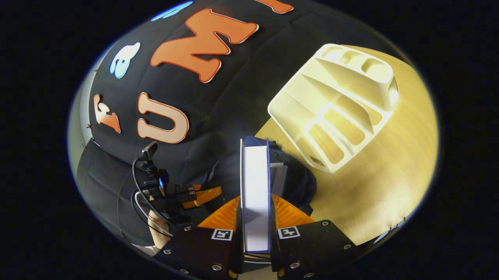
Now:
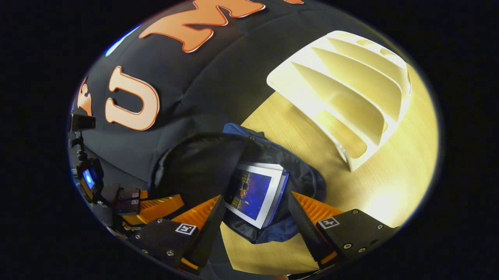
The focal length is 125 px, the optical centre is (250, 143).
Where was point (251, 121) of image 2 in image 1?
[263, 132]
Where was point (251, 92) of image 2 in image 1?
[261, 109]
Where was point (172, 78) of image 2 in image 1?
[196, 103]
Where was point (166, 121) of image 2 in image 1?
[195, 136]
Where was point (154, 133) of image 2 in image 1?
[184, 145]
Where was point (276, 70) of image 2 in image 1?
[274, 101]
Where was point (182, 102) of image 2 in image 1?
[207, 122]
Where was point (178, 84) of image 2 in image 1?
[202, 108]
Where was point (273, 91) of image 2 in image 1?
hidden
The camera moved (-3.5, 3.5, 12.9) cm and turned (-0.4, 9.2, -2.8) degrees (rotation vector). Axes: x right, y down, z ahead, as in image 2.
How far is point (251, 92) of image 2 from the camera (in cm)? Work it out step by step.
In image 1: (261, 109)
Lens distortion: too large to triangulate
Depth by eye ≈ 45.3 cm
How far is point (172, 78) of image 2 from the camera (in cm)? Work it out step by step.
In image 1: (196, 103)
Lens distortion: too large to triangulate
Depth by eye ≈ 28.8 cm
